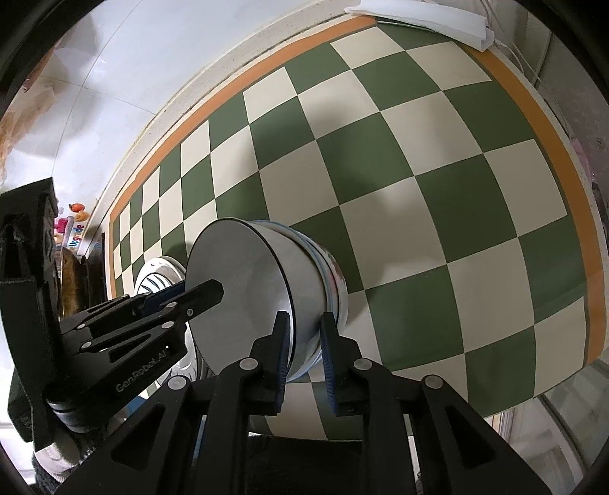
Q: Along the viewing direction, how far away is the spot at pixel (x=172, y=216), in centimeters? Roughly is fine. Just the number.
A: 34
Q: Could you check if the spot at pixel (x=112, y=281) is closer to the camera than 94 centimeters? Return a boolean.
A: True
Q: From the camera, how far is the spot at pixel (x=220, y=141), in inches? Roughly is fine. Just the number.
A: 12
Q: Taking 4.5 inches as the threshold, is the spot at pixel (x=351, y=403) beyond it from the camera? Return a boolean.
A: False
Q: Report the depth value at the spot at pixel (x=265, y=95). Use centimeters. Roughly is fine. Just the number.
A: 26
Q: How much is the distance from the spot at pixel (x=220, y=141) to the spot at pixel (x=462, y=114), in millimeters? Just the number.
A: 309
